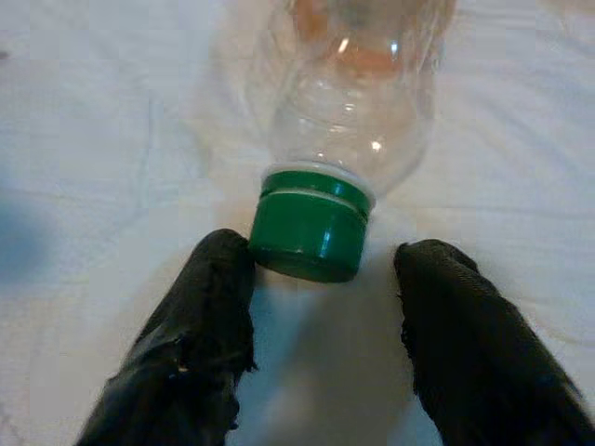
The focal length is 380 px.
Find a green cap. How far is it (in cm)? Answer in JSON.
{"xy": [310, 225], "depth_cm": 9.2}
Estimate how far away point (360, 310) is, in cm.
10.2
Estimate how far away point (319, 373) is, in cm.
9.5
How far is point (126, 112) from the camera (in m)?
0.14
